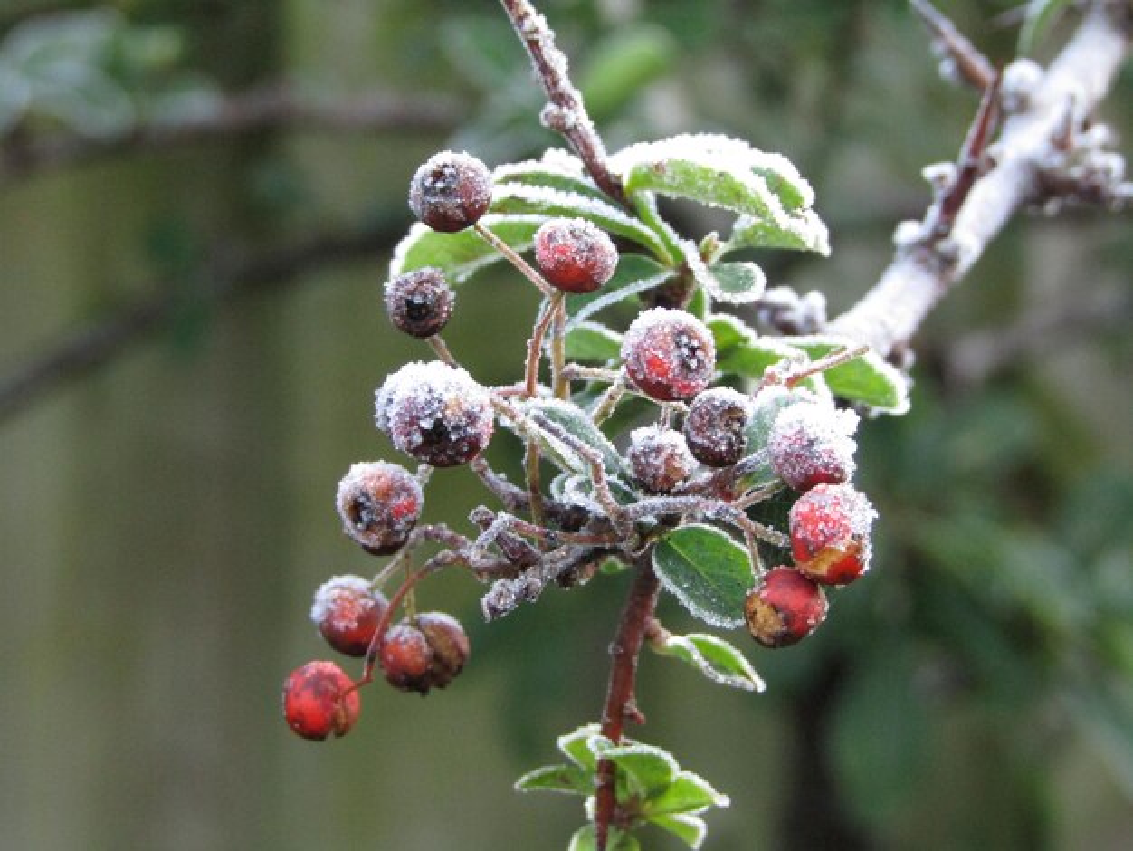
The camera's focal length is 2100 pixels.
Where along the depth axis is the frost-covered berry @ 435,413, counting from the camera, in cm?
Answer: It's roughly 16.2 cm from the lens.
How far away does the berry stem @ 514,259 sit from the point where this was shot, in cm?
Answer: The camera is 17.6 cm from the berry stem @ 514,259.
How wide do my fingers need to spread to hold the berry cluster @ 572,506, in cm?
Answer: That'd be about 4.2 cm.
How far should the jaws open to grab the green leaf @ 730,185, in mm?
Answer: Looks like 9 mm.
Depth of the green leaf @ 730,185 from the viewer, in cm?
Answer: Close to 17.8 cm.
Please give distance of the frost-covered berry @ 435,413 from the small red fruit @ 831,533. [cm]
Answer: Estimated: 3.2 cm.
